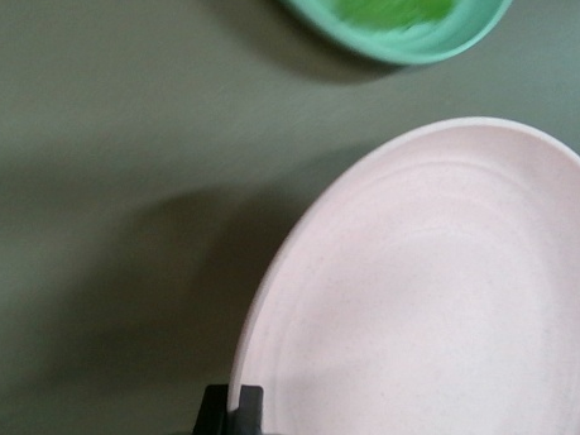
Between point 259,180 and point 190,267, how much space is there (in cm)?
5.2

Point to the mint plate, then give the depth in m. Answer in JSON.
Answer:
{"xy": [397, 41], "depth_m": 0.257}

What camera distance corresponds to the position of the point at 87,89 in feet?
0.622

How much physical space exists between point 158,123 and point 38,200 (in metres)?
0.057

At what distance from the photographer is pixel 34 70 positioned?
17.9 centimetres

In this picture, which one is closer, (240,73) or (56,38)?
(56,38)

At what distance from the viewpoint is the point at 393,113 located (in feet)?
0.902

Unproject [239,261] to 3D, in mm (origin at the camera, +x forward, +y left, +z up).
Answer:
(225, 24, -20)

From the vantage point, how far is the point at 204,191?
21.6 centimetres

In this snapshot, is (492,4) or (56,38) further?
(492,4)

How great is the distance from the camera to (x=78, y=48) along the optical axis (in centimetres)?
18.8

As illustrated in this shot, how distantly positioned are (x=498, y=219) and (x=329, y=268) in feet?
0.249

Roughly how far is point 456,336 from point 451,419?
0.118ft

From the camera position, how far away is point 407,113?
0.920 ft

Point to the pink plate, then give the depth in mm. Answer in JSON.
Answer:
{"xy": [449, 331], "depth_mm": 203}

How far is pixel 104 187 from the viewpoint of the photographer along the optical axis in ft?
0.633

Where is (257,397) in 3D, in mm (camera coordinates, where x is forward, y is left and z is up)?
(147, 10, -55)

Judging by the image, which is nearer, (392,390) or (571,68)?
(392,390)

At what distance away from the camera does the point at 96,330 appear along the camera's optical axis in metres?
0.191
